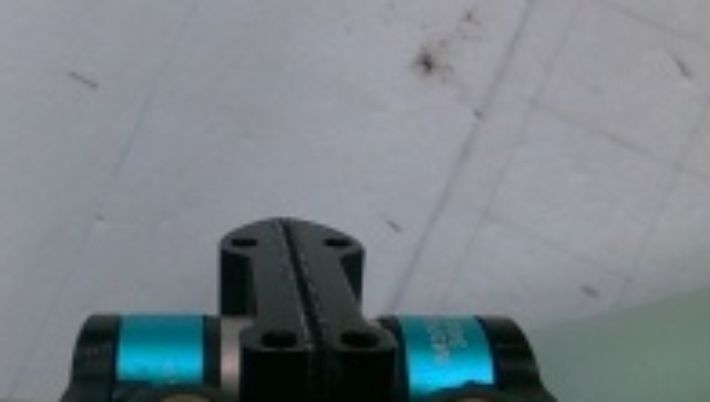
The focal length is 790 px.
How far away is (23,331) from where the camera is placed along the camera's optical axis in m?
0.118

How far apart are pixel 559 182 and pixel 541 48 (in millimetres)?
22

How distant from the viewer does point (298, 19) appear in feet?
0.430

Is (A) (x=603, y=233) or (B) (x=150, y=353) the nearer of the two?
(B) (x=150, y=353)

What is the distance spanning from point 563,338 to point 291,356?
64 millimetres

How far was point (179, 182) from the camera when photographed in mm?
125

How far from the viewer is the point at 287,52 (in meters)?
0.130

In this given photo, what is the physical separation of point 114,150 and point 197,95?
1.6 cm

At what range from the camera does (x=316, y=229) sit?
0.365 feet

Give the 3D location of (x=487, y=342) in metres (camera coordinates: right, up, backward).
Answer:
(0.013, -0.015, -0.084)

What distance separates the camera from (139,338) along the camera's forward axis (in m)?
0.078

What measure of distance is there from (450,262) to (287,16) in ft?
0.156

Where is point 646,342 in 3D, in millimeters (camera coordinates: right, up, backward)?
(43, -21, -127)

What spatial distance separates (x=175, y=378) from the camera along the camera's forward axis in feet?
0.251

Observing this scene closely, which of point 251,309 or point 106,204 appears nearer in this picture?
point 251,309

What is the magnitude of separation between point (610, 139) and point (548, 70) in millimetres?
14

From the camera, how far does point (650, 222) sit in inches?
5.12

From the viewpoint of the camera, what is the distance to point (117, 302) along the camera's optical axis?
120 mm

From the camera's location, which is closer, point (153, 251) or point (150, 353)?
point (150, 353)

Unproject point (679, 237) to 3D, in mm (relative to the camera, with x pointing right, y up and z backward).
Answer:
(48, -6, -130)
